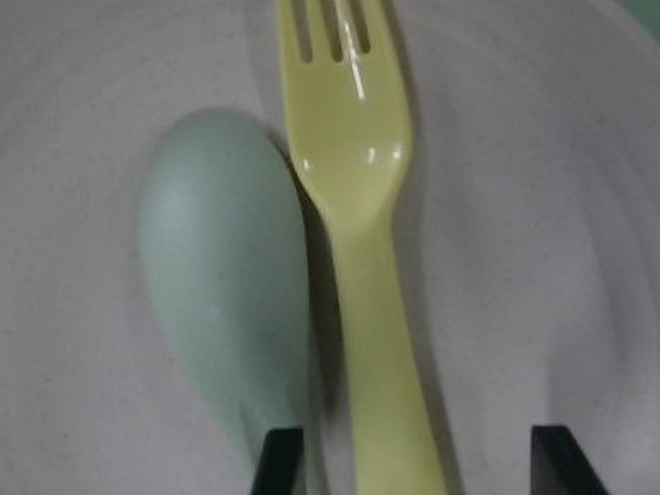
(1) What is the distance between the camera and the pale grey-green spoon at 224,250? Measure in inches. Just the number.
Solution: 6.3
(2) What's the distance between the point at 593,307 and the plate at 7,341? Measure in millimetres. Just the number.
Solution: 131
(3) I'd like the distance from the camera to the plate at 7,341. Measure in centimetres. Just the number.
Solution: 18.0
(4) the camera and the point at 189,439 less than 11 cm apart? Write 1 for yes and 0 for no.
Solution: 0
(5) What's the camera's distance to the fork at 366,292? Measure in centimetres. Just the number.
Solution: 16.3
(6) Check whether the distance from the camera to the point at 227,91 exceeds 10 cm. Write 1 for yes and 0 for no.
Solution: 1
